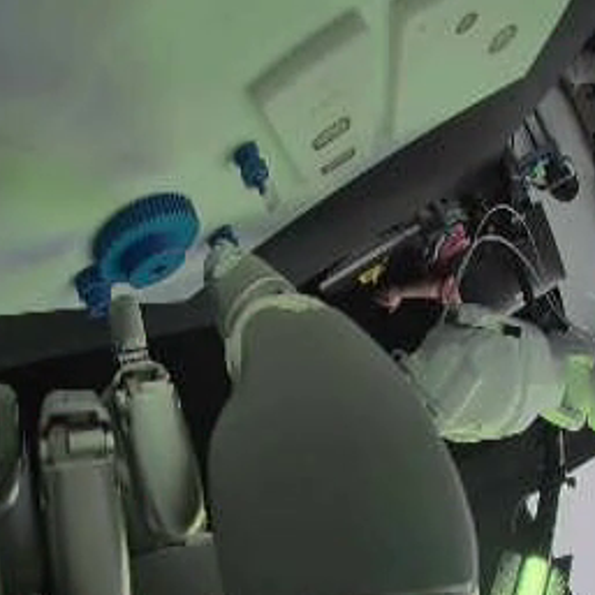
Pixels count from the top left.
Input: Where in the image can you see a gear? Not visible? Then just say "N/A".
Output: (147,237)
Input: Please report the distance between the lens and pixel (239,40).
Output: 9.3 cm.
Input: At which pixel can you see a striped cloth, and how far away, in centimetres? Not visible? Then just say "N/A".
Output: N/A
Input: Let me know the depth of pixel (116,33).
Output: 6.3 cm.
